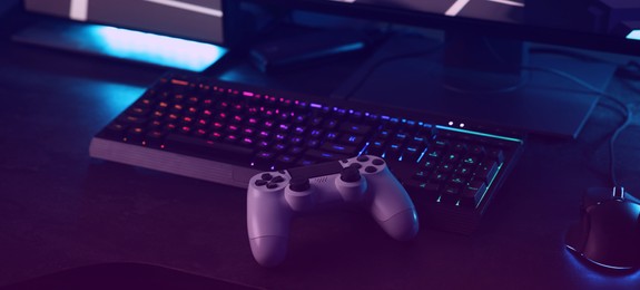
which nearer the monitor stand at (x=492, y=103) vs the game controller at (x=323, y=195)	The game controller
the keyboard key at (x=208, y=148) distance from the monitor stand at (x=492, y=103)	0.3 metres
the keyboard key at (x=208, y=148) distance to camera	1.3 metres
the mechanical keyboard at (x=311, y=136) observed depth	1.3 metres
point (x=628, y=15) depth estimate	1.3 metres
